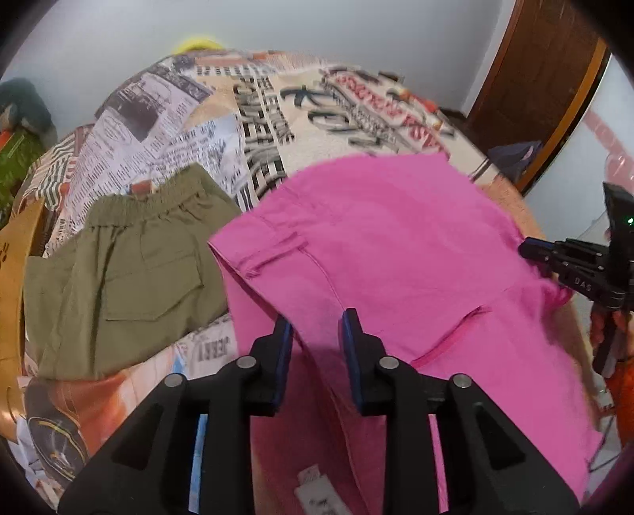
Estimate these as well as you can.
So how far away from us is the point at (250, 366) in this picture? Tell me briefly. Close to 7.4 cm.
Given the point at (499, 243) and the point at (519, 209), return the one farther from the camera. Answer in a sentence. The point at (519, 209) is the farther one.
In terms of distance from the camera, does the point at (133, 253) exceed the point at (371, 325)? Yes.
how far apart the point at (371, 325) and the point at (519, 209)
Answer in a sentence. I'd say 31.3 cm.
